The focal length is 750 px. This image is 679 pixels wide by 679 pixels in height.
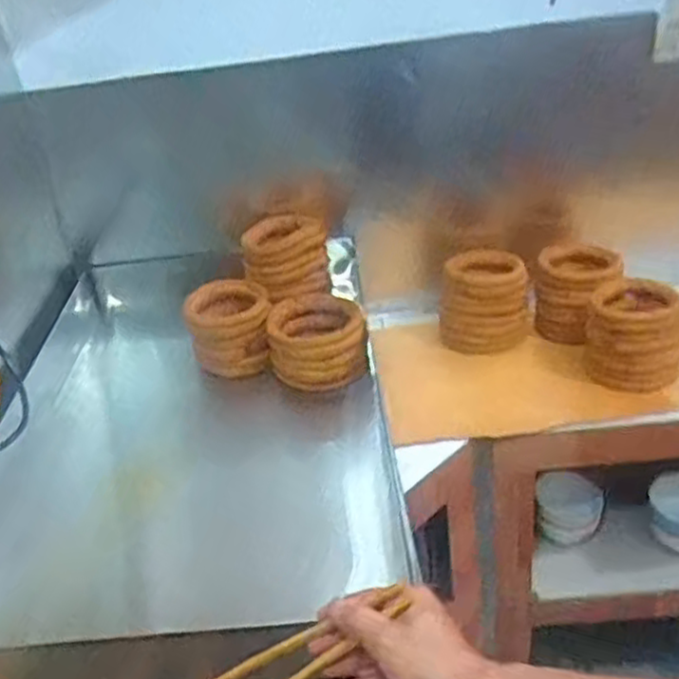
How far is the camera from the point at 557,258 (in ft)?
5.241

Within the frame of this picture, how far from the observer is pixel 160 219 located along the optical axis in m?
1.734

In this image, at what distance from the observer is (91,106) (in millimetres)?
1584

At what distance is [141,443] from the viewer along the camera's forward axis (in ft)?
5.834

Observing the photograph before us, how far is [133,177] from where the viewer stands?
5.680 ft

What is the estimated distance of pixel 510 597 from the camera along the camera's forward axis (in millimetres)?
1560

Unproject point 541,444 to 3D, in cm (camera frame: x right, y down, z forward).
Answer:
(35.8, 18.7, 134.7)

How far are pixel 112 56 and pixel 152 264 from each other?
0.483 m

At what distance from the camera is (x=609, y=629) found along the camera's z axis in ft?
5.354

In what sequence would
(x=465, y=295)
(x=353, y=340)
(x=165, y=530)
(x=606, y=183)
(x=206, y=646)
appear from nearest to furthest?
(x=206, y=646) → (x=353, y=340) → (x=465, y=295) → (x=165, y=530) → (x=606, y=183)

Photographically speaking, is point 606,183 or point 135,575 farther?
point 606,183

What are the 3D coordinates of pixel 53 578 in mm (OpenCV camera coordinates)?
(-686, 574, 1791)

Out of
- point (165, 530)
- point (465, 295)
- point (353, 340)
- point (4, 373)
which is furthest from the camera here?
point (165, 530)

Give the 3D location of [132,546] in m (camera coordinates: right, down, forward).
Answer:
(-0.509, 0.509, 1.839)

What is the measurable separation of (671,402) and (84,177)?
1.322 m

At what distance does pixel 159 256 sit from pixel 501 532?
99.8 centimetres

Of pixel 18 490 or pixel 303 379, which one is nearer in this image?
pixel 303 379

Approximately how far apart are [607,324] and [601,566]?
55.3cm

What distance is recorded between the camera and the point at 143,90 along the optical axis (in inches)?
63.47

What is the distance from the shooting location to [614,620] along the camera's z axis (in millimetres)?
1616

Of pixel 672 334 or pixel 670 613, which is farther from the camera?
pixel 670 613

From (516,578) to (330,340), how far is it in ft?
2.125

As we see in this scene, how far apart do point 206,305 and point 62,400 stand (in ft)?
1.650
